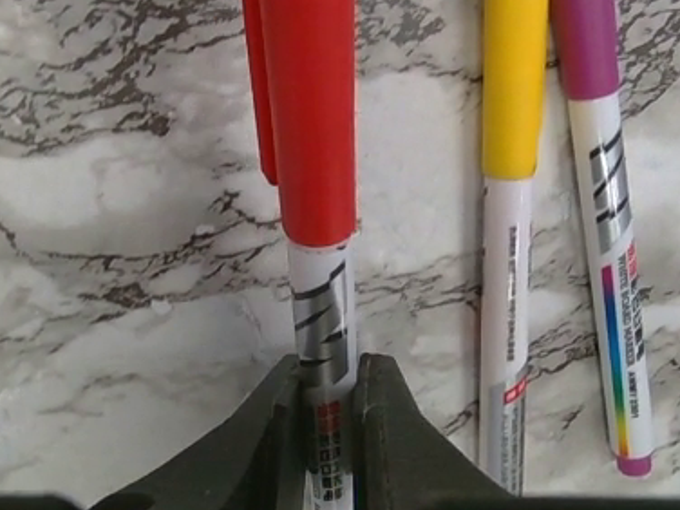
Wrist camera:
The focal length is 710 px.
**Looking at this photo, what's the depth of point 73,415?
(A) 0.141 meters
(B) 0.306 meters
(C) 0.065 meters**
A

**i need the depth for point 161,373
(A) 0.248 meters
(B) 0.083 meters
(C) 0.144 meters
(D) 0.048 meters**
C

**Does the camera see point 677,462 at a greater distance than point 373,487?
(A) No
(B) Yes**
B

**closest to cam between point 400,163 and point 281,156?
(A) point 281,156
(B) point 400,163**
A

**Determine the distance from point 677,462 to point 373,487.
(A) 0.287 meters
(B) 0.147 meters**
B

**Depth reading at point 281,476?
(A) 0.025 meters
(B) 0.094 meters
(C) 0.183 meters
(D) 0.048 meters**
B

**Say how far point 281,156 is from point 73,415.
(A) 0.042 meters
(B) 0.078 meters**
B

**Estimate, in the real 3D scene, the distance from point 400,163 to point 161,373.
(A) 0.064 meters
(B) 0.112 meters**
A

